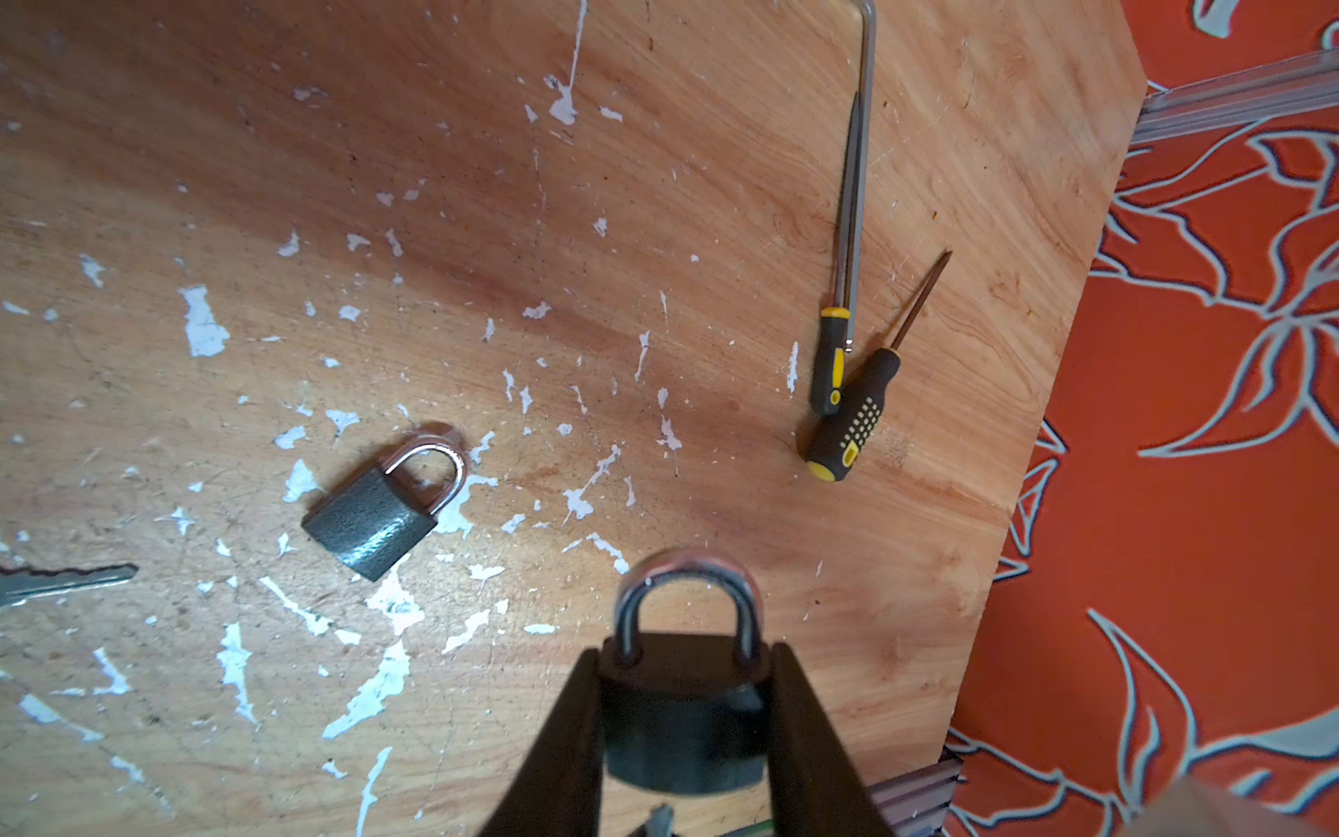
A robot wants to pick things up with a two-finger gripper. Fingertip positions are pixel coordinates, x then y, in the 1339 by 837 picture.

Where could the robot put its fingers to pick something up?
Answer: [[801, 395], [889, 335]]

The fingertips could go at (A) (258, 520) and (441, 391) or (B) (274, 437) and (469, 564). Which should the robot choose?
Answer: B

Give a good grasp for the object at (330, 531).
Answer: [[345, 440], [450, 541]]

